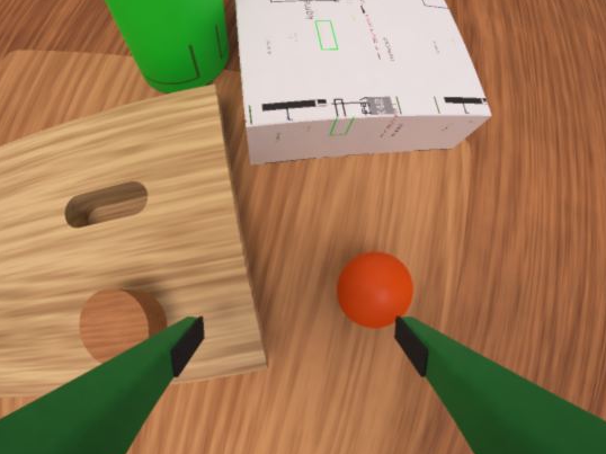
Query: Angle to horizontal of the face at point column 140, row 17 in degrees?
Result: 90°
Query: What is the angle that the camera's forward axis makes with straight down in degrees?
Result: 12°
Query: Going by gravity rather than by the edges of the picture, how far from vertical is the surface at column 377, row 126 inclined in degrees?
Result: 0°
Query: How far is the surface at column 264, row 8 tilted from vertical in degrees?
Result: 90°
